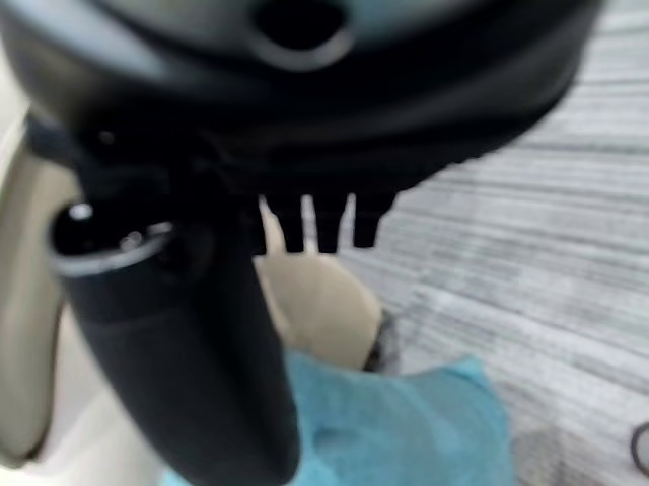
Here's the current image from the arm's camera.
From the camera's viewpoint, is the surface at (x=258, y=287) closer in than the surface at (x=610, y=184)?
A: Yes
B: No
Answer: A
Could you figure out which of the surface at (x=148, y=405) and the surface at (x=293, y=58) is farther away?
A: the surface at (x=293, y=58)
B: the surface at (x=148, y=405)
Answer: B
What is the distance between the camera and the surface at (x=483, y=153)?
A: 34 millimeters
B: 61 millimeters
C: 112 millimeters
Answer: B
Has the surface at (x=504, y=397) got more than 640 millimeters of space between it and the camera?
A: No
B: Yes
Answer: A
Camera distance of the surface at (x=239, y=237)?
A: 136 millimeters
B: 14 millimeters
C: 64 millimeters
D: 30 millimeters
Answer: C
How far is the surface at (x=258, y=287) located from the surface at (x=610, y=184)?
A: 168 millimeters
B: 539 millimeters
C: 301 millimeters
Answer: B
